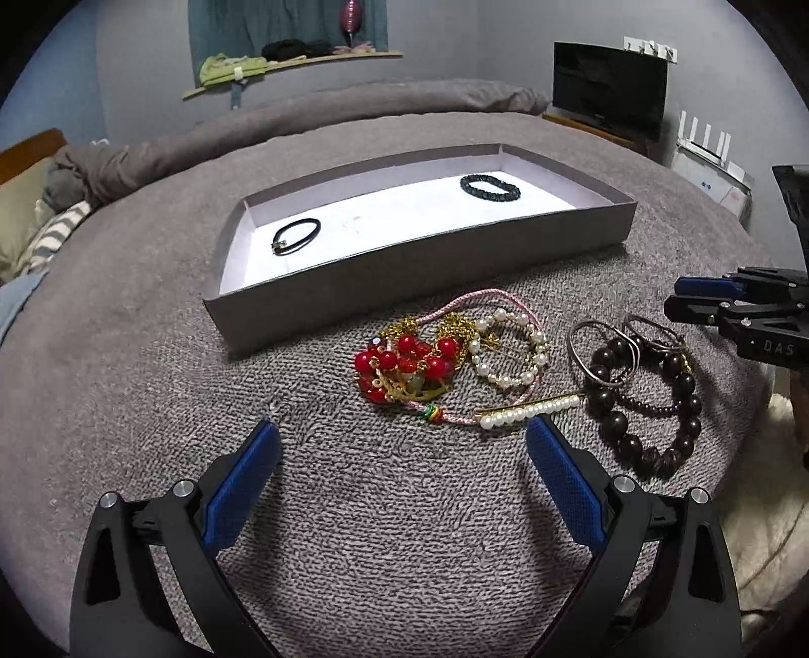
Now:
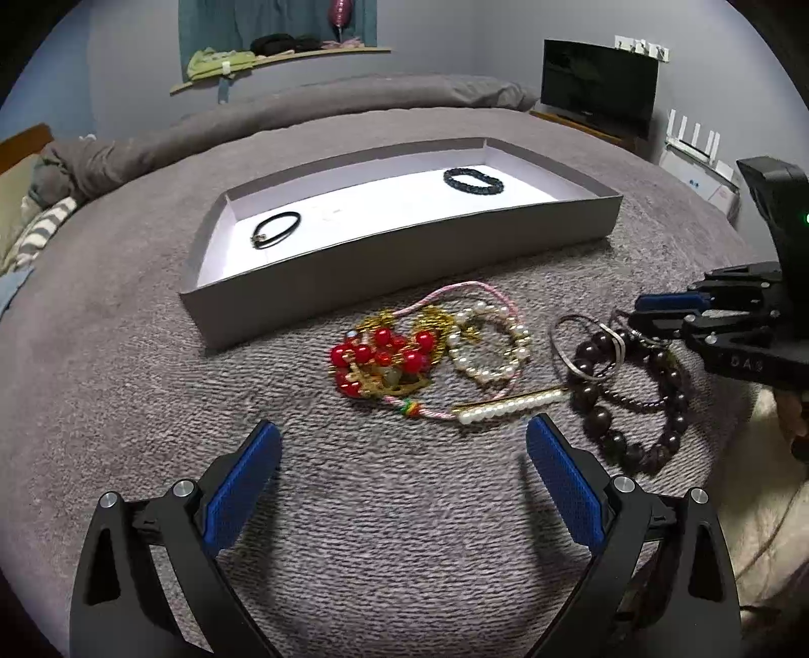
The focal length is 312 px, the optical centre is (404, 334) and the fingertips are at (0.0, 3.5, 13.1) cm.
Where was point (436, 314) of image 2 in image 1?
[457, 321]
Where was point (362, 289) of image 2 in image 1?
[384, 296]
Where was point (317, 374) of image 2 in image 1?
[342, 380]
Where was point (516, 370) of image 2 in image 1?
[535, 376]
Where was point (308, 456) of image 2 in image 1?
[333, 460]
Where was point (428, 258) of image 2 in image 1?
[449, 266]
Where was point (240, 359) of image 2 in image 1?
[264, 364]
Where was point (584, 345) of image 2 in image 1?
[600, 351]
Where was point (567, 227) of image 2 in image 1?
[583, 233]
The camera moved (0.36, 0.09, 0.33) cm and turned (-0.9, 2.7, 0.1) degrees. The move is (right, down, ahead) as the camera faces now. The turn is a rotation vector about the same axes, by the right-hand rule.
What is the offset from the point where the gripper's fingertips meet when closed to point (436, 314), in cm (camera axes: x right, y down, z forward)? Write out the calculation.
Match in image 1: (457, 321)
Lens distortion: small
Without the rotation = (457, 321) rotated by (0.9, -2.7, -0.1) degrees = (442, 316)
Parallax in x = 442 − 436 = 6 px, too small to triangulate
Depth ≈ 14.8 cm
Right of the camera = (x − centre x) × depth / focal length = (436 − 404) × 14.8 / 312 = 1.5 cm
Down from the camera = (y − centre y) × depth / focal length = (314 − 334) × 14.8 / 312 = -0.9 cm
Offset = (right, down, depth) − fingertips = (1.5, -0.9, 14.8) − (0.0, 3.5, 13.1) = (1.5, -4.4, 1.7) cm
Between the fingers? no
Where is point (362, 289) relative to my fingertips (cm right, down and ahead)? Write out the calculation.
Match in image 1: (384, 296)
Lens distortion: small
Without the rotation = (384, 296) rotated by (0.9, -2.7, -0.1) degrees = (369, 291)
Parallax in x = 369 − 362 = 7 px, too small to triangulate
Depth ≈ 14.7 cm
Right of the camera = (x − centre x) × depth / focal length = (362 − 404) × 14.7 / 312 = -2.0 cm
Down from the camera = (y − centre y) × depth / focal length = (289 − 334) × 14.7 / 312 = -2.1 cm
Offset = (right, down, depth) − fingertips = (-2.0, -2.1, 14.7) − (0.0, 3.5, 13.1) = (-2.0, -5.6, 1.6) cm
Between the fingers? no
